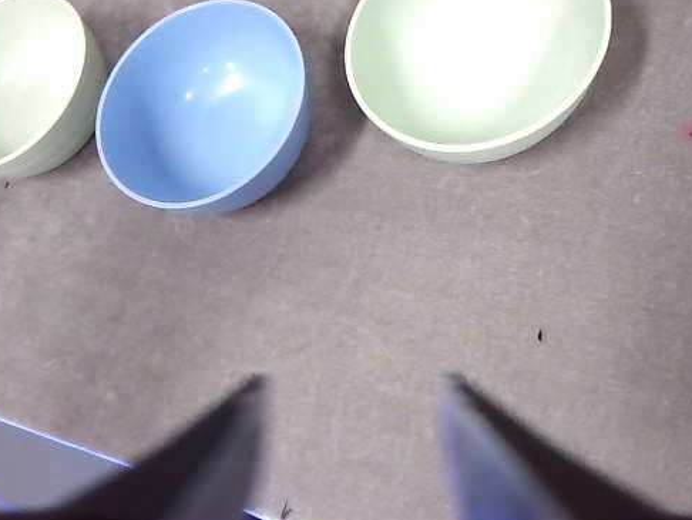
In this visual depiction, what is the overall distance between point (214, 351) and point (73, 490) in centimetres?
11.8

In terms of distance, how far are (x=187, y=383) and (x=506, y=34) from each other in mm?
286

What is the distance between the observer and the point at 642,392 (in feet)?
1.02

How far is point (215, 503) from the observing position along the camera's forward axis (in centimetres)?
9.7

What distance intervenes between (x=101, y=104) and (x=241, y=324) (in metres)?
0.17

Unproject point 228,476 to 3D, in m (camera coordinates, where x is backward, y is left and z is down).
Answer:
(-0.102, 0.018, 0.034)

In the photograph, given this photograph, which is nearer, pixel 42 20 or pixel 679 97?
pixel 679 97

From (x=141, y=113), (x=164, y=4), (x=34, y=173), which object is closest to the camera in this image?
(x=141, y=113)

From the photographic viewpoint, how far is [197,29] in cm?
42.4

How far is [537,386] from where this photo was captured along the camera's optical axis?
0.33 metres

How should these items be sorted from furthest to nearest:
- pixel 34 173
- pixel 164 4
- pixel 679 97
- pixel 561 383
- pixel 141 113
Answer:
1. pixel 164 4
2. pixel 34 173
3. pixel 141 113
4. pixel 679 97
5. pixel 561 383

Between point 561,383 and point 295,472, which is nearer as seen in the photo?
point 561,383

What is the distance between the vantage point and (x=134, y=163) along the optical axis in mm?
407

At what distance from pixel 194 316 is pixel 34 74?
250mm

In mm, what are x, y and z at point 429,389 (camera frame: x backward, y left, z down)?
(-343, -45, 70)

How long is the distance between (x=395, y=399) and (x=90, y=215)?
25.5cm

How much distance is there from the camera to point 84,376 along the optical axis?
412mm

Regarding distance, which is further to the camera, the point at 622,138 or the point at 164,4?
the point at 164,4

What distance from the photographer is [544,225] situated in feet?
1.15

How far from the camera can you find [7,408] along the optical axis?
421 millimetres

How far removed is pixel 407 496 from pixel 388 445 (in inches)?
1.08

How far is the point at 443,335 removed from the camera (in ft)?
1.15

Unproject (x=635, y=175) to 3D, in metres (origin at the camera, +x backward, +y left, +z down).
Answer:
(-0.344, -0.155, -0.045)
